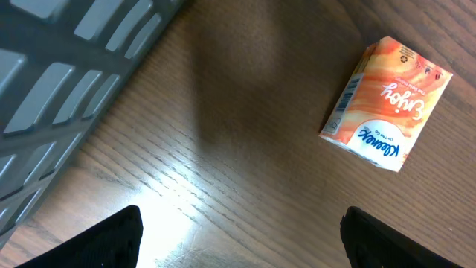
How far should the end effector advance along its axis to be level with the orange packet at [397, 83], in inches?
3.2 inches
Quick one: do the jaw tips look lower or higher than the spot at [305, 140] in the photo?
lower
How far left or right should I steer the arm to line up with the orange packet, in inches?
right 4.0 inches
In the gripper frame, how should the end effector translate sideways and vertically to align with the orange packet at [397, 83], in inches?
right 4.0 inches and up 1.4 inches
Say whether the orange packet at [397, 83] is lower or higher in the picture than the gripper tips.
higher
